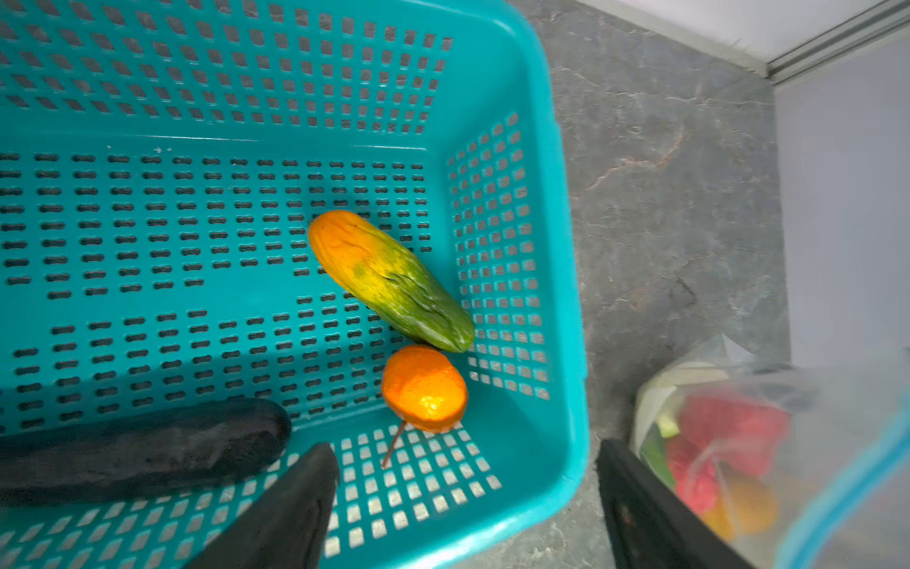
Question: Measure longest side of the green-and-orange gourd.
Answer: 12.8 cm

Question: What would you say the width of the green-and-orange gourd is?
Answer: 4.3 cm

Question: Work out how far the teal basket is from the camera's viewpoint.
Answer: 18.3 cm

